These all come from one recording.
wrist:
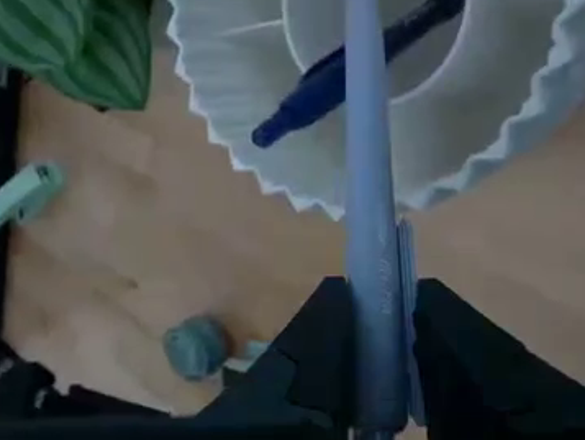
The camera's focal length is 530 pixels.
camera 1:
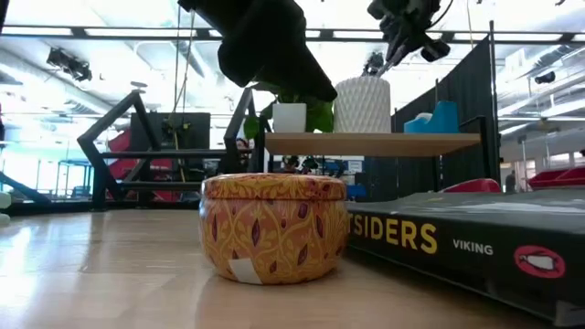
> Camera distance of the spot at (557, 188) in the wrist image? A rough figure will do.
About 337 mm.
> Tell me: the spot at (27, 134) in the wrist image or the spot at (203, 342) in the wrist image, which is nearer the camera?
The spot at (203, 342) in the wrist image.
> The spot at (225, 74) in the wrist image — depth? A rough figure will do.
About 168 mm.
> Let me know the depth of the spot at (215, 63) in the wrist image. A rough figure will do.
About 167 mm.
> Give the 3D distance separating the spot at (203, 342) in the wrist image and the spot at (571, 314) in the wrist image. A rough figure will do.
About 337 mm.
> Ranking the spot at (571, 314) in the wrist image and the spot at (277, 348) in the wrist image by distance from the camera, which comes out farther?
The spot at (571, 314) in the wrist image.
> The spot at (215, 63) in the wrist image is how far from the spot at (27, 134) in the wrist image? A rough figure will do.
About 623 mm.
